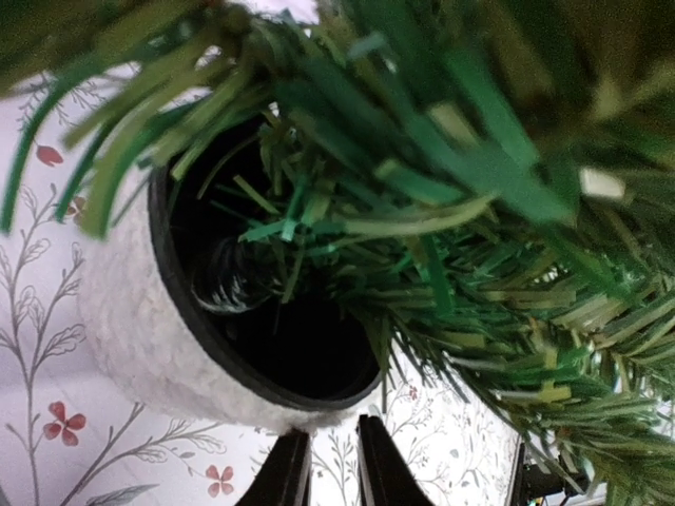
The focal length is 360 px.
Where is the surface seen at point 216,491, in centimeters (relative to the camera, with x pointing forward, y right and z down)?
(10.9, -4.4, 9.2)

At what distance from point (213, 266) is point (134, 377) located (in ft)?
0.14

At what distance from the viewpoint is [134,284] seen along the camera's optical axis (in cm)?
6.7

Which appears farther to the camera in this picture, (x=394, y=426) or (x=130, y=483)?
(x=394, y=426)

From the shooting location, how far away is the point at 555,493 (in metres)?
0.40

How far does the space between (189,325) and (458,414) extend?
34.5 cm

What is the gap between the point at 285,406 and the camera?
0.250 feet

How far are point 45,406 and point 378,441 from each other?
0.10 metres

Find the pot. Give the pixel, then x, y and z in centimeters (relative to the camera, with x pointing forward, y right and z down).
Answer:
(128, 317), at (7.2, -4.7, 1.6)

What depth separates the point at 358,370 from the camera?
4.10 inches

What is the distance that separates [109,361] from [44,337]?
0.93 inches

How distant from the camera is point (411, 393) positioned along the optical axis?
0.874ft

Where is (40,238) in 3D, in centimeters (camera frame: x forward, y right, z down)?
(9.5, -10.0, -0.3)

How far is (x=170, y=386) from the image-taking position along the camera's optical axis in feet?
0.25

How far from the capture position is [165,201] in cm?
6.5

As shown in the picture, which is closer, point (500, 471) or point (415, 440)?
point (415, 440)

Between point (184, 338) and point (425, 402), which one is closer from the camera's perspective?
point (184, 338)

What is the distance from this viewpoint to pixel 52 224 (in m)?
0.10
